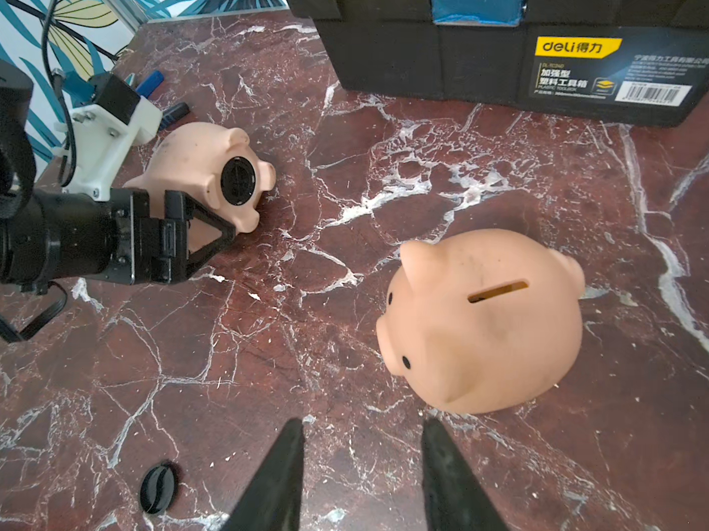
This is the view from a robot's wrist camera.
Would packing the pale piggy bank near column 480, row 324 away shrink the tally of items left of the gripper in the camera's view? Answer: No.
One person says the black disc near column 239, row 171 is left of the pale piggy bank in the camera view; another says right. Which word did the mistaken person use: right or left? Answer: Right.
From the camera's own point of view, is the black disc toward its right or left? Answer: Left.
A laser rangefinder at the camera fires one pulse that strikes both the black disc and the pale piggy bank. Does the reflection off the black disc come back earlier? Answer: No.
